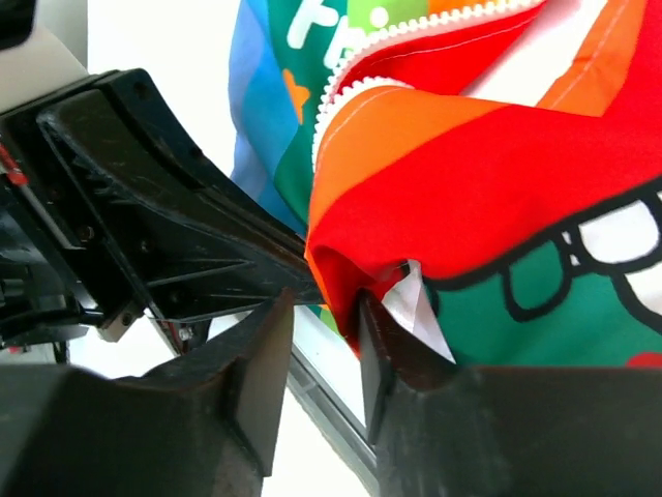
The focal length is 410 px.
1. which one is more distant the surface at (x=636, y=235) or the surface at (x=471, y=60)
Reply in plain English.
Between the surface at (x=636, y=235) and the surface at (x=471, y=60), the greater distance from the camera belongs to the surface at (x=471, y=60).
2. which one is more distant the surface at (x=279, y=175) or the surface at (x=53, y=125)
Reply in plain English.
Between the surface at (x=279, y=175) and the surface at (x=53, y=125), the greater distance from the camera belongs to the surface at (x=279, y=175).
3. which one is more distant the surface at (x=183, y=176) or the surface at (x=389, y=93)
Reply in plain English.
Between the surface at (x=183, y=176) and the surface at (x=389, y=93), the greater distance from the camera belongs to the surface at (x=183, y=176).
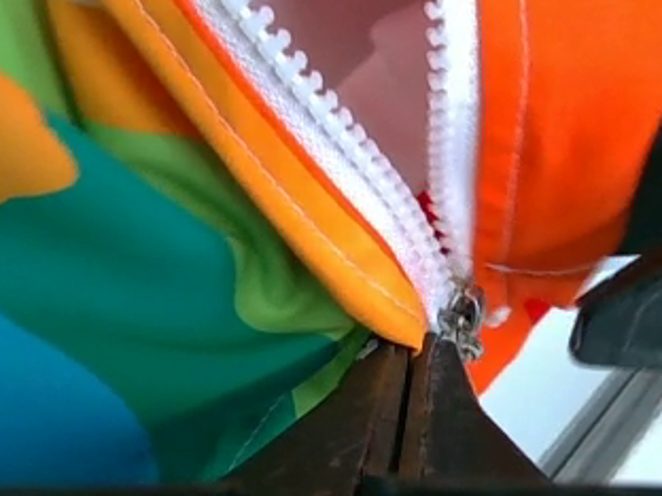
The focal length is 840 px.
4. which one is more distant the surface at (x=158, y=119) or the surface at (x=306, y=484)
Reply in plain English.
Between the surface at (x=158, y=119) and the surface at (x=306, y=484), the greater distance from the camera belongs to the surface at (x=158, y=119).
5. which one is more distant the surface at (x=346, y=418) or the surface at (x=24, y=15)
Reply in plain English.
Between the surface at (x=346, y=418) and the surface at (x=24, y=15), the greater distance from the camera belongs to the surface at (x=24, y=15).
6. which one is more distant the surface at (x=529, y=310) or the surface at (x=453, y=193)
Reply in plain English.
Between the surface at (x=529, y=310) and the surface at (x=453, y=193), the greater distance from the camera belongs to the surface at (x=529, y=310).
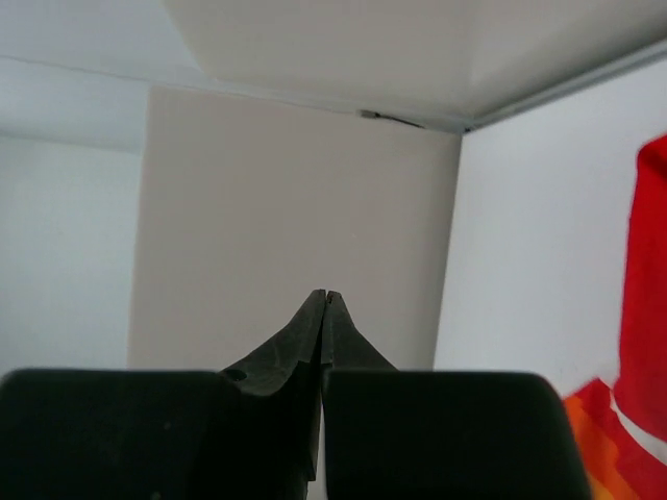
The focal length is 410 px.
7. which one is more distant the surface at (x=44, y=333) or the surface at (x=628, y=458)
Reply in plain English.
Between the surface at (x=44, y=333) and the surface at (x=628, y=458), the greater distance from the camera belongs to the surface at (x=44, y=333).
8. which one is more distant the surface at (x=610, y=431) or the surface at (x=103, y=76)
Reply in plain English.
Between the surface at (x=610, y=431) and the surface at (x=103, y=76), the greater distance from the camera belongs to the surface at (x=103, y=76).
9. which one is more distant the surface at (x=186, y=105) or the surface at (x=371, y=355)
Reply in plain English.
Between the surface at (x=186, y=105) and the surface at (x=371, y=355), the greater distance from the camera belongs to the surface at (x=186, y=105).
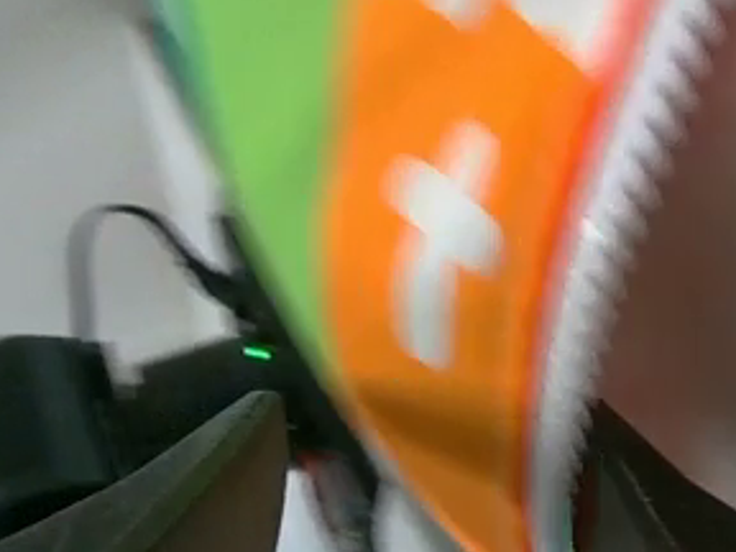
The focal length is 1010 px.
10. which one is more distant the surface at (x=131, y=292) or the surface at (x=517, y=11)
Reply in plain English.
Between the surface at (x=131, y=292) and the surface at (x=517, y=11), the greater distance from the camera belongs to the surface at (x=131, y=292).
11. which one is more distant the surface at (x=463, y=244) or the surface at (x=162, y=72)
Reply in plain English.
Between the surface at (x=463, y=244) and the surface at (x=162, y=72), the greater distance from the camera belongs to the surface at (x=162, y=72).
12. which one is more distant the surface at (x=341, y=502) or the surface at (x=443, y=154)
Reply in plain English.
Between the surface at (x=341, y=502) and the surface at (x=443, y=154), the greater distance from the camera belongs to the surface at (x=341, y=502).
